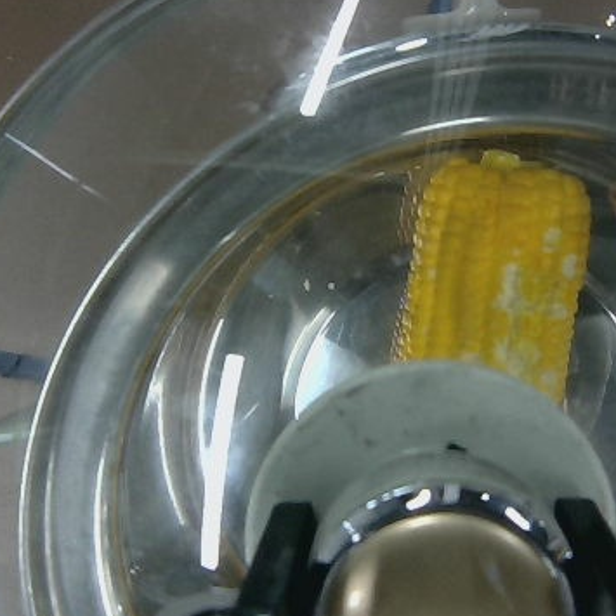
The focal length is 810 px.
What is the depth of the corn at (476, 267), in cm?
23.2
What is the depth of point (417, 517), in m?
0.126
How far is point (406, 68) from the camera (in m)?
0.200
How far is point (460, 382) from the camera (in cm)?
15.1
